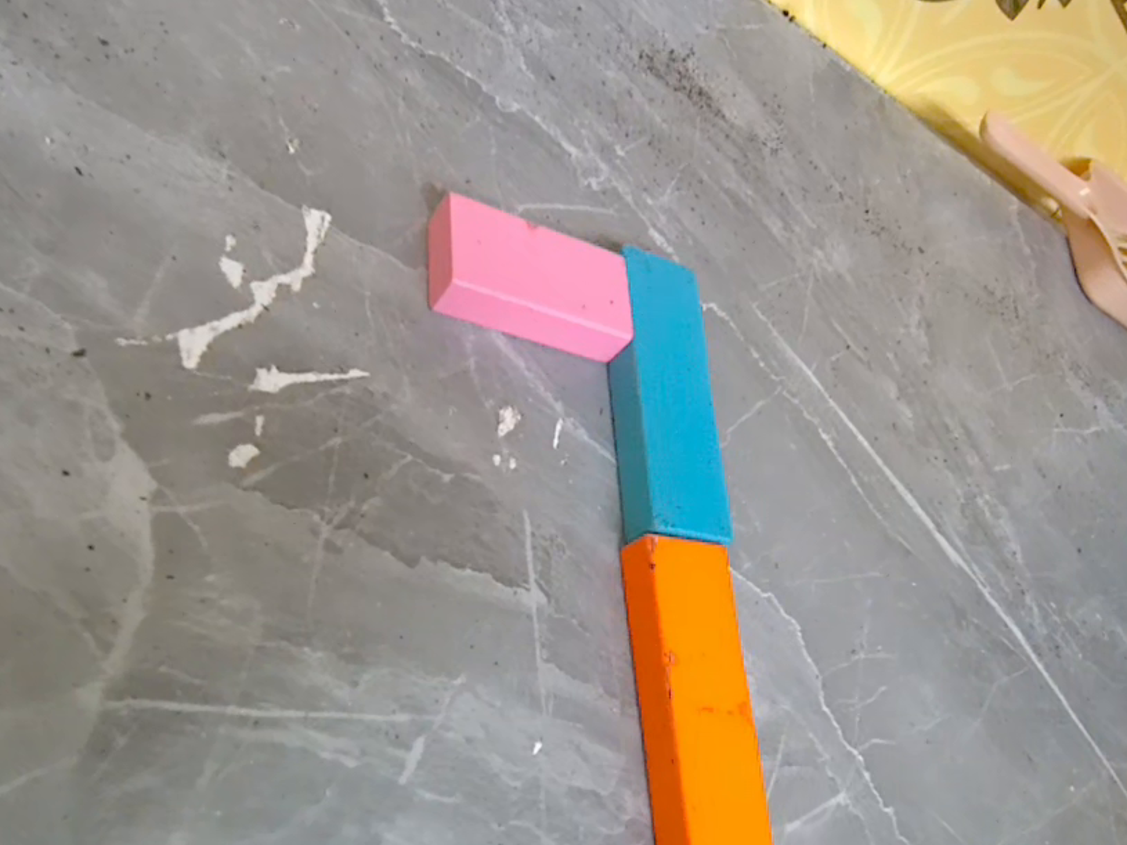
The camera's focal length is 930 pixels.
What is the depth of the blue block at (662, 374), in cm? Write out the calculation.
Physical size ≈ 8.9 cm
Edges: (652, 254), (677, 536)
Apparent size = √((677 - 652)² + (536 - 254)²) = 283 px
Depth = focal length × physical size / apparent size = 930 × 8.9 / 283 = 29.2 cm
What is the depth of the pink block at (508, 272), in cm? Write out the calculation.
Physical size ≈ 6.2 cm
Edges: (428, 248), (629, 309)
Apparent size = √((629 - 428)² + (309 - 248)²) = 210 px
Depth = focal length × physical size / apparent size = 930 × 6.2 / 210 = 27.5 cm
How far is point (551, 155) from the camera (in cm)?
30.4
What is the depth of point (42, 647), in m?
0.18
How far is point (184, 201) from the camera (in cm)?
22.5
